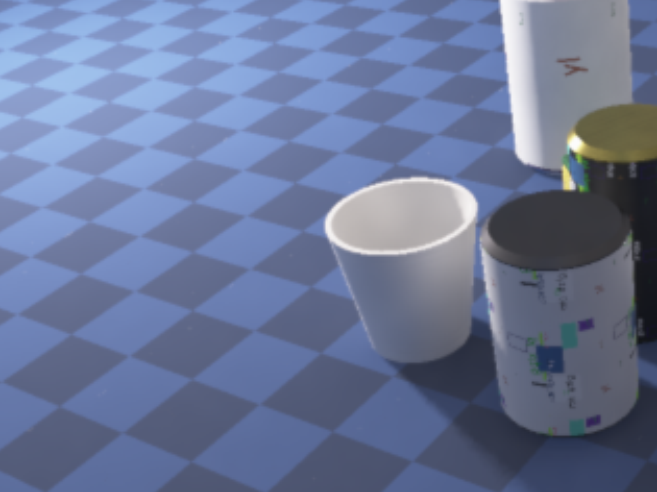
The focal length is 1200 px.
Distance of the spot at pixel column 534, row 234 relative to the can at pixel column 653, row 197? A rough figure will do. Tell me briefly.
Around 3 inches, point to point.
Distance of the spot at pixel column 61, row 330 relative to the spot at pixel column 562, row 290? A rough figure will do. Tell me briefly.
Around 14 inches, point to point.
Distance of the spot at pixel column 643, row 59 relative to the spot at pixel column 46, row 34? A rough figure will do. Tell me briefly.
Around 25 inches, point to point.
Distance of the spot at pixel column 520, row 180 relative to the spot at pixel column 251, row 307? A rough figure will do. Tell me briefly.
Around 9 inches, point to point.
